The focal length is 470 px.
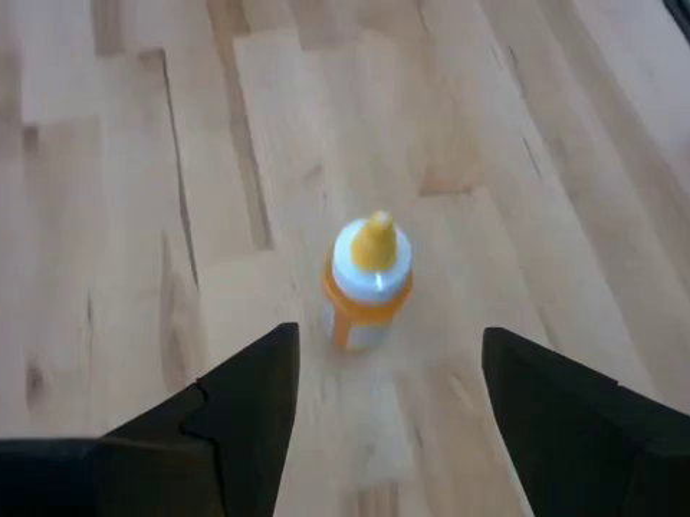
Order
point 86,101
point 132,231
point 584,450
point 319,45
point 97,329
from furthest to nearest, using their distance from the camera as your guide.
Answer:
point 319,45, point 86,101, point 132,231, point 97,329, point 584,450

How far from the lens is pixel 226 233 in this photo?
0.851 ft

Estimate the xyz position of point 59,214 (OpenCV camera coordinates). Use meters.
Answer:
(-0.158, -0.024, 0.258)

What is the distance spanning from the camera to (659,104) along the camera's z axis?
1.011ft

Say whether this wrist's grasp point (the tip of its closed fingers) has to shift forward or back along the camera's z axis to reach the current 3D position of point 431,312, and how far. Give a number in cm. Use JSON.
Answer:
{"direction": "forward", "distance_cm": 14.0}

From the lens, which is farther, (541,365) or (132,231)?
(132,231)

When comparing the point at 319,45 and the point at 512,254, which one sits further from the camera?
the point at 319,45

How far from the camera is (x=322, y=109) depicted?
0.293 metres

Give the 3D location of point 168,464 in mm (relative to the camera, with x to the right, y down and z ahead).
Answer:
(-18, 21, 46)

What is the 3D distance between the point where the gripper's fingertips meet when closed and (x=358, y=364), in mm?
132

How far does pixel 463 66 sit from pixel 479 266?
0.143m

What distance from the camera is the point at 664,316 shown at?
10.00 inches

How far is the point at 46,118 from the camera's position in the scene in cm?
28.0

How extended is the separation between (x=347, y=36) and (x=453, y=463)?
0.892 ft

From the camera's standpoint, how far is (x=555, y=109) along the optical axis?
30.2 cm

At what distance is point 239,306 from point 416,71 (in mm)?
192

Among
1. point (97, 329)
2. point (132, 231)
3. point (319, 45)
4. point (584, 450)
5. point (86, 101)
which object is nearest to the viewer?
point (584, 450)

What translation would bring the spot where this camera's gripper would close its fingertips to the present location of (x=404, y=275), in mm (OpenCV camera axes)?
(9, -15, 48)

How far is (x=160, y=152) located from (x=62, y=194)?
0.191 ft

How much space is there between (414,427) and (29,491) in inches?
8.28

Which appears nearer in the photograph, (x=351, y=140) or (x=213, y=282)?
(x=213, y=282)

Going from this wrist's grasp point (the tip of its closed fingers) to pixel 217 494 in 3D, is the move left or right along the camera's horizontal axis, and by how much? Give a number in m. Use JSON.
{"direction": "left", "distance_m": 0.028}

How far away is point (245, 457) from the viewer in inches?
2.69

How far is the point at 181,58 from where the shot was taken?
0.992 feet

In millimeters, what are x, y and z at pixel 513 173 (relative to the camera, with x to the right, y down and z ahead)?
(103, -52, 283)

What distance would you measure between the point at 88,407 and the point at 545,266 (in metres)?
0.249

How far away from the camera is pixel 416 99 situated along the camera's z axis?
0.984 feet
